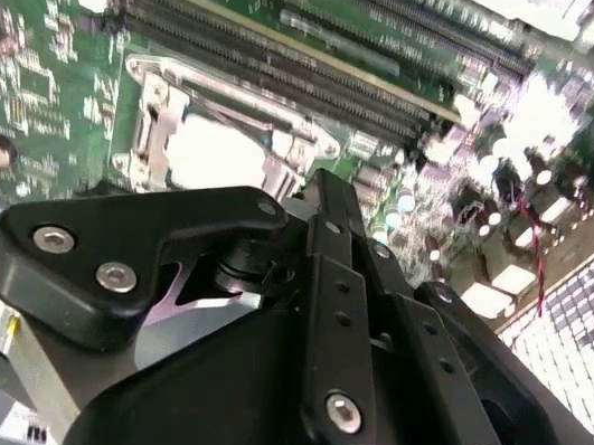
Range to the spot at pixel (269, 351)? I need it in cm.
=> 7.6
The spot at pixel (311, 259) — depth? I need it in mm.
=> 97
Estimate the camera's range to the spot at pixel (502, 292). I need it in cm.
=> 21.7
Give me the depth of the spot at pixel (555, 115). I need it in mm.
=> 186
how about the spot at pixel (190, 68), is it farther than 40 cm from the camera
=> no
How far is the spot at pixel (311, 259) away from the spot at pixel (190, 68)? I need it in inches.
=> 5.1
